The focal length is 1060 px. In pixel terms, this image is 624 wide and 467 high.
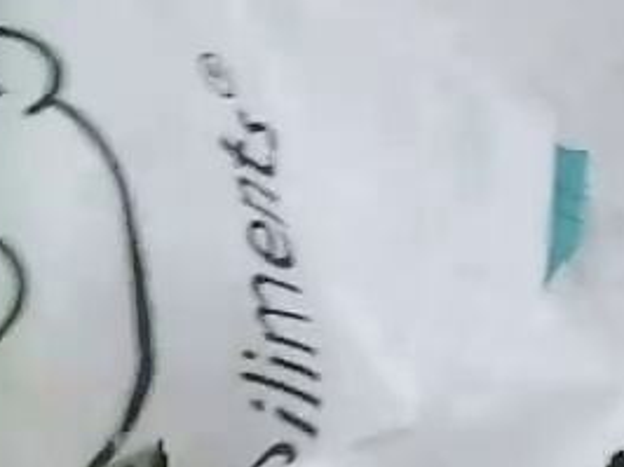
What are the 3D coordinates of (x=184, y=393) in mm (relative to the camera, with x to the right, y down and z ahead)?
(-26, 32, 211)

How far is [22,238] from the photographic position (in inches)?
8.50

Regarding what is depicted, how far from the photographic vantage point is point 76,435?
0.208m

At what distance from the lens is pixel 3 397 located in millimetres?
210

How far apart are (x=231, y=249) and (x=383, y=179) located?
4.3 cm

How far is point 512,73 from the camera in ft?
0.874

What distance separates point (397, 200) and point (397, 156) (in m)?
0.013

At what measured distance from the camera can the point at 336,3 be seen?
27.4 cm

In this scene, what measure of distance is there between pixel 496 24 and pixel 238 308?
102mm

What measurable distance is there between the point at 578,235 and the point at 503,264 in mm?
24

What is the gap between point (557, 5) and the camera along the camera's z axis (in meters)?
0.263

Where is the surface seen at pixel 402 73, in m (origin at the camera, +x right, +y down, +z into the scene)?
(0.022, -0.040, 0.270)

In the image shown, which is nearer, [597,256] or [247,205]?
[247,205]

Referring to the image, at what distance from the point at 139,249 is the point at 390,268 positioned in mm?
56

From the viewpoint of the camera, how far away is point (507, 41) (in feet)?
0.873

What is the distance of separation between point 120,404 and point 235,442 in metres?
0.024

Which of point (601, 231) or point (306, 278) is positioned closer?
point (306, 278)

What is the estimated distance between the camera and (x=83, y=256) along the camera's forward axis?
0.706 feet

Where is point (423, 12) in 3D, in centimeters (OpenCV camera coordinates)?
(2.7, -5.5, 26.9)

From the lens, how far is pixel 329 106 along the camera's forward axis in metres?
0.251
